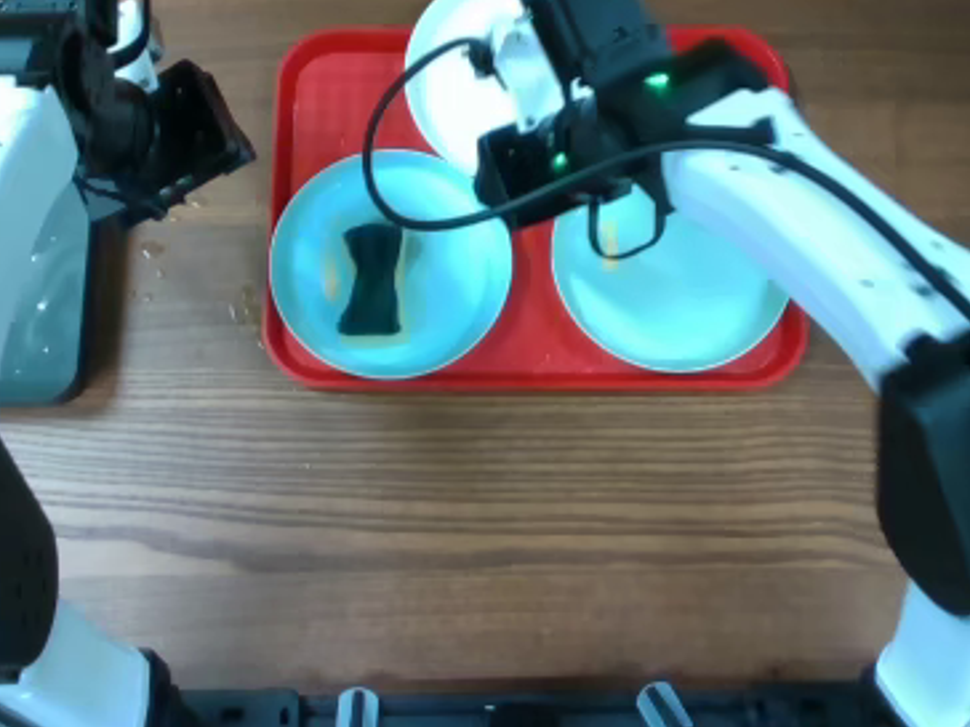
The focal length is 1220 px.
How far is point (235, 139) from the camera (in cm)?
75.4
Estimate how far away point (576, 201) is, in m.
0.78
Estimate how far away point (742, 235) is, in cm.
57.7
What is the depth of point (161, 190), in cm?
74.7
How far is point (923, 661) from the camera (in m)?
0.62
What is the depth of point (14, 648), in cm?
45.9
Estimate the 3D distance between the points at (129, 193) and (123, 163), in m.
0.05
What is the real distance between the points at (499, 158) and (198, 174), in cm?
18.5
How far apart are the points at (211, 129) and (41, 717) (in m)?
0.34
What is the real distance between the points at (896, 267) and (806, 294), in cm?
5.5
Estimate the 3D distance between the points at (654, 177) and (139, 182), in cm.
31.4
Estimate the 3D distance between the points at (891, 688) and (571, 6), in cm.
41.5
